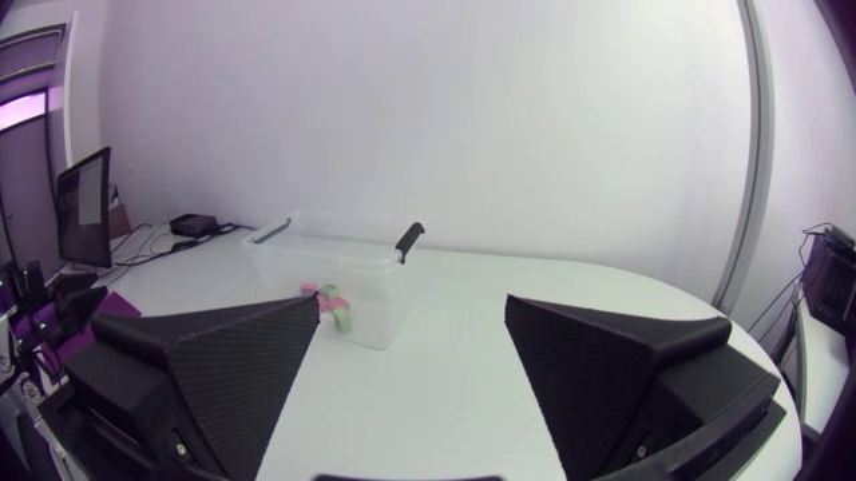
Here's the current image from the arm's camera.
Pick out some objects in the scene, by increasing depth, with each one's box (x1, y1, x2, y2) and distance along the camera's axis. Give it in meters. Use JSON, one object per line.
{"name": "green block", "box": [333, 309, 352, 333], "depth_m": 0.464}
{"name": "clear plastic box", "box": [242, 211, 424, 349], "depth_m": 0.607}
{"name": "small black box", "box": [170, 214, 218, 239], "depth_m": 0.922}

